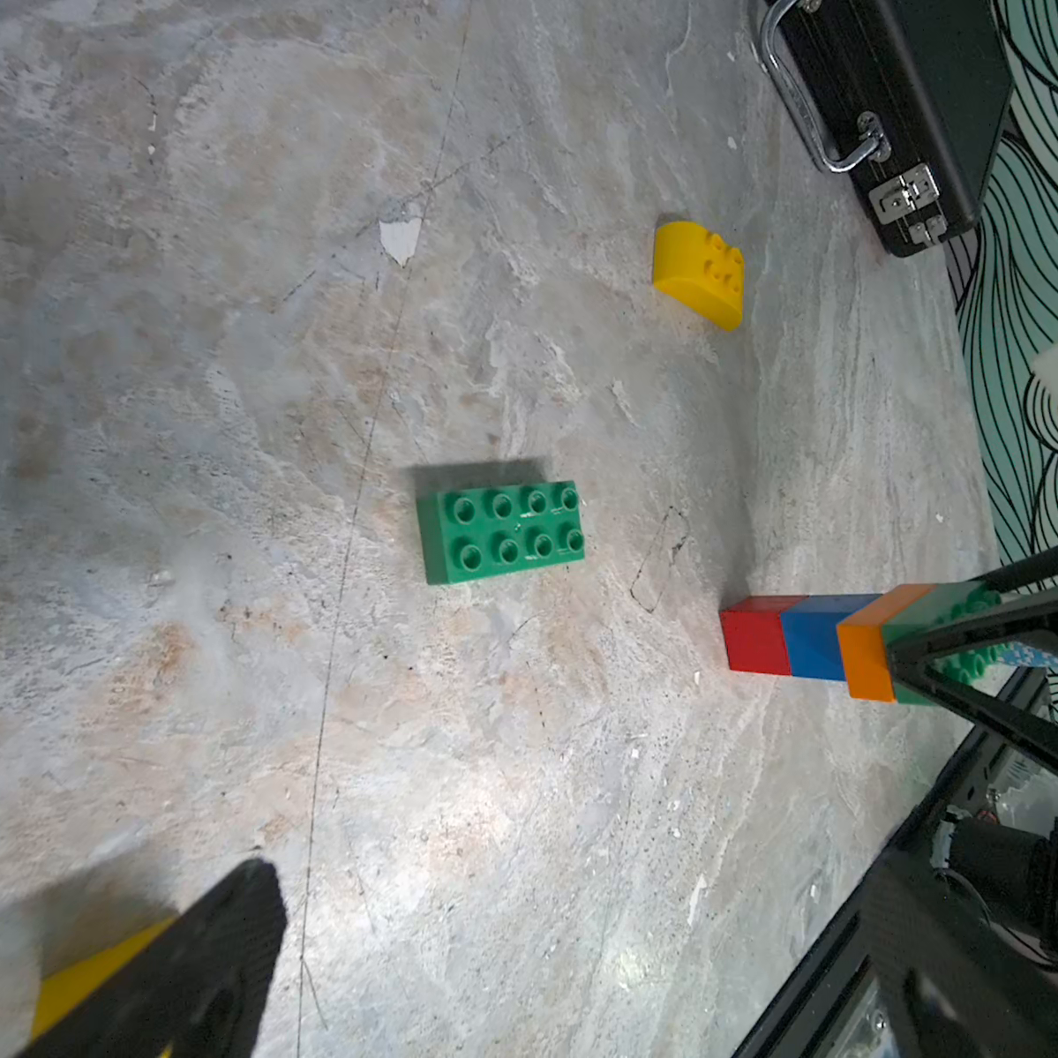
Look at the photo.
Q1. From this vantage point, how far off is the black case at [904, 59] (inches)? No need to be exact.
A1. 16

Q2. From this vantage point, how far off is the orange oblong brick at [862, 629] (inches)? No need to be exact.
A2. 10

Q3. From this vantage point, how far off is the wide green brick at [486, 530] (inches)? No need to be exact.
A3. 9

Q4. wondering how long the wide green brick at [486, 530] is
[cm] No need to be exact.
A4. 7

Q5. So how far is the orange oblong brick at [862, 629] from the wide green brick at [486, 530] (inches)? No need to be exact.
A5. 7

